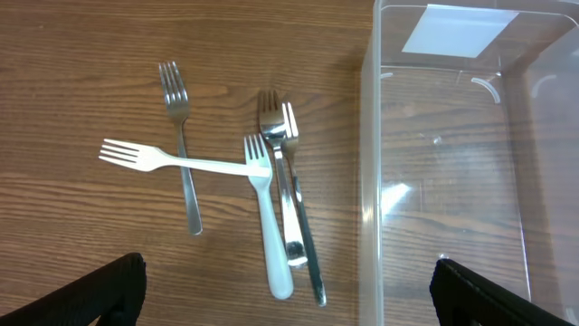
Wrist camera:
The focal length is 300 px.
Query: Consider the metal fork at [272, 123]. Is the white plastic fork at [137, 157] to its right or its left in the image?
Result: Left.
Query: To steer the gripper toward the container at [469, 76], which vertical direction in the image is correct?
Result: Up.
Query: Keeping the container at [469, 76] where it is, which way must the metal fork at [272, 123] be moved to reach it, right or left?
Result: Right.
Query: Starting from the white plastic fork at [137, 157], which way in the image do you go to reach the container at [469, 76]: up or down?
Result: Up.
